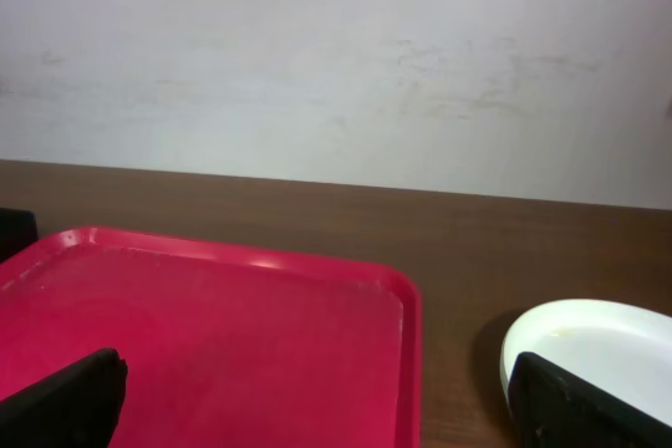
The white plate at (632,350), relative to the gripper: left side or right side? Right
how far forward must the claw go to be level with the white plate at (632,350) 17.9 centimetres
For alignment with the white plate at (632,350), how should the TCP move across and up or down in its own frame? Right by 25.3 centimetres and down by 15.5 centimetres
